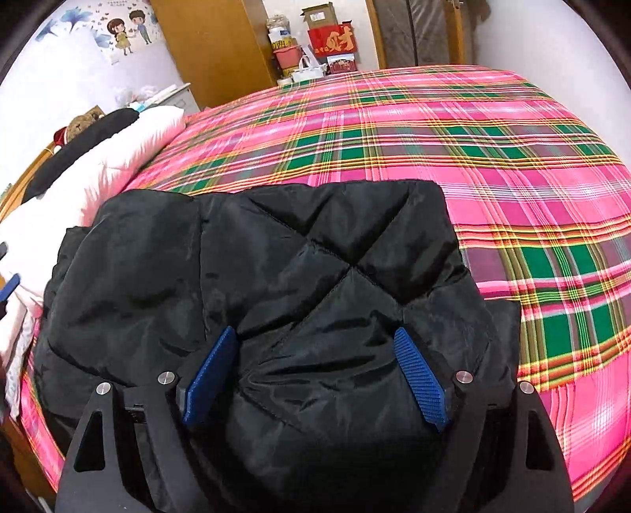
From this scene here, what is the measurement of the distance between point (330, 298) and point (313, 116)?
48.5cm

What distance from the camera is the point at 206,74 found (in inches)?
58.05

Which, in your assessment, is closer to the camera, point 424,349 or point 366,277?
point 424,349

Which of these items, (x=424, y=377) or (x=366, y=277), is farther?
(x=366, y=277)

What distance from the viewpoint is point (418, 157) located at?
28.8cm

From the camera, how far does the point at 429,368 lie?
0.074 meters

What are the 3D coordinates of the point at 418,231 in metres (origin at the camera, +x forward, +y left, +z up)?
(0.128, -0.059, 0.019)

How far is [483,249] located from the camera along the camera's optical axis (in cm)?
18.6

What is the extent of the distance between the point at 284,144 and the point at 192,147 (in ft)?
1.189

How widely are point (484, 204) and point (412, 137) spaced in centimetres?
17.5

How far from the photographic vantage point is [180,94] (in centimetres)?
105.4

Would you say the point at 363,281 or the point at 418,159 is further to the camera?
the point at 418,159

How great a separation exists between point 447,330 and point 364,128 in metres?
0.382

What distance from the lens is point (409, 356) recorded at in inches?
3.57

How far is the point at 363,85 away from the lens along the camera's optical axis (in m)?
0.551

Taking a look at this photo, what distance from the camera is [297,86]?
2.299 ft

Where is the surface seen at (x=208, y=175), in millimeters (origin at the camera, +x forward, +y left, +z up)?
(418, 204, 175)
